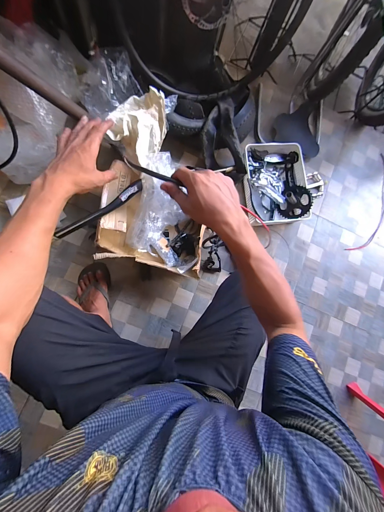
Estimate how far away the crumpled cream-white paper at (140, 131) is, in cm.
65.6
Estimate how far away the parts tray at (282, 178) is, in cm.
90.9
